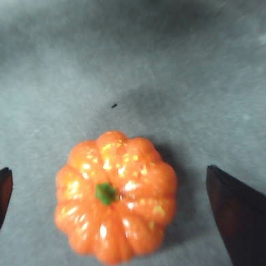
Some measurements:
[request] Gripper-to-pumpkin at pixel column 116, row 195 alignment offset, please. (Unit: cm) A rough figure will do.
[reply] Right: 0 centimeters, then down: 5 centimeters.
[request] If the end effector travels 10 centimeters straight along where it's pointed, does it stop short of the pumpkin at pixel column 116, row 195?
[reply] Nope.
